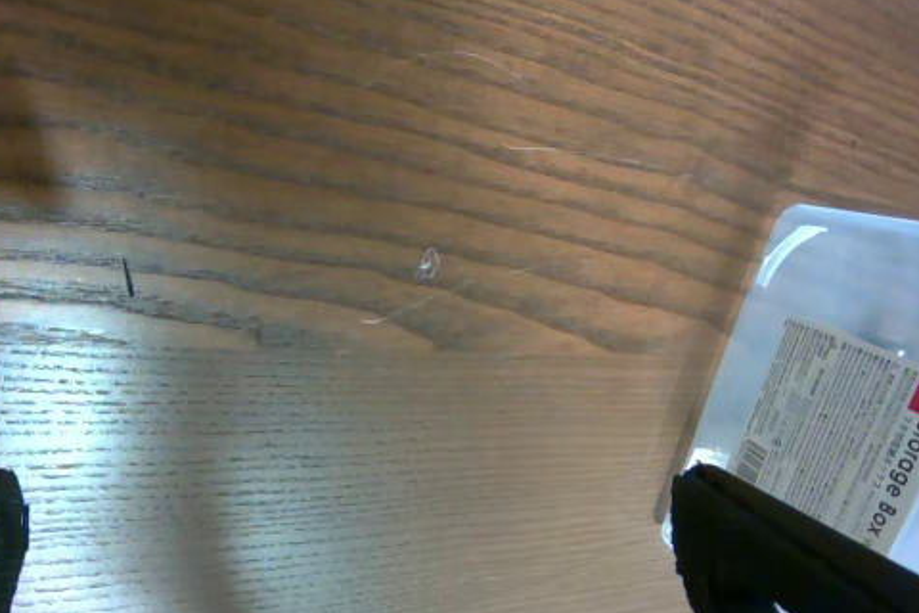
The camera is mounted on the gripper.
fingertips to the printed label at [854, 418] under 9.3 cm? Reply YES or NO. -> NO
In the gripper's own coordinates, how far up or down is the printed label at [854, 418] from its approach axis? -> down: 6.3 cm
